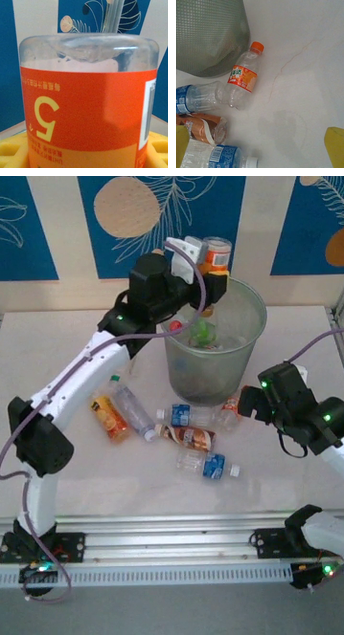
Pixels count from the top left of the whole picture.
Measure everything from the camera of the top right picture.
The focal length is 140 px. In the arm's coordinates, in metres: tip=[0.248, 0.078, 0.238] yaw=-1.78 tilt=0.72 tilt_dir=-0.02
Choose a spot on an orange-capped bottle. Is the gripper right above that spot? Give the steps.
Orange-capped bottle: pixel (243, 77)
Where the gripper would land: (272, 122)
Error right in the image ≈ -0.054 m
Error up in the image ≈ 0.092 m
Image right, in the arm's axes = (cos(yaw), sin(yaw)) = (cos(-1.78), sin(-1.78)) = (-0.208, -0.978)
Image up, in the arm's axes = (-sin(yaw), cos(yaw)) = (0.978, -0.208)
Move = error right * image right + error up * image up = -0.054 * (-0.208, -0.978) + 0.092 * (0.978, -0.208) = (0.101, 0.034) m
New position = tip + move = (0.248, 0.078) + (0.101, 0.034) = (0.349, 0.112) m
Distance to move = sqrt(0.101^2 + 0.034^2) = 0.107 m
Lined up (within 0.02 m)? 0.107 >= 0.02, so no
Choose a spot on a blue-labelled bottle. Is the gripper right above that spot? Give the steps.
Blue-labelled bottle: pixel (192, 98)
Where the gripper would land: (272, 122)
Error right in the image ≈ -0.165 m
Error up in the image ≈ 0.050 m
Image right, in the arm's axes = (cos(yaw), sin(yaw)) = (cos(-1.78), sin(-1.78)) = (-0.208, -0.978)
Image up, in the arm's axes = (-sin(yaw), cos(yaw)) = (0.978, -0.208)
Move = error right * image right + error up * image up = -0.165 * (-0.208, -0.978) + 0.050 * (0.978, -0.208) = (0.083, 0.151) m
New position = tip + move = (0.248, 0.078) + (0.083, 0.151) = (0.331, 0.229) m
Distance to move = sqrt(0.083^2 + 0.151^2) = 0.172 m
Lined up (within 0.02 m)? 0.172 >= 0.02, so no
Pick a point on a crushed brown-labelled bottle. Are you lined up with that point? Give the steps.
Crushed brown-labelled bottle: pixel (196, 126)
Where the gripper would land: (272, 122)
Error right in the image ≈ -0.151 m
Error up in the image ≈ -0.007 m
Image right, in the arm's axes = (cos(yaw), sin(yaw)) = (cos(-1.78), sin(-1.78)) = (-0.208, -0.978)
Image up, in the arm's axes = (-sin(yaw), cos(yaw)) = (0.978, -0.208)
Move = error right * image right + error up * image up = -0.151 * (-0.208, -0.978) + (-0.007) * (0.978, -0.208) = (0.025, 0.149) m
New position = tip + move = (0.248, 0.078) + (0.025, 0.149) = (0.273, 0.227) m
Distance to move = sqrt(0.025^2 + 0.149^2) = 0.151 m
Lined up (within 0.02 m)? 0.151 >= 0.02, so no
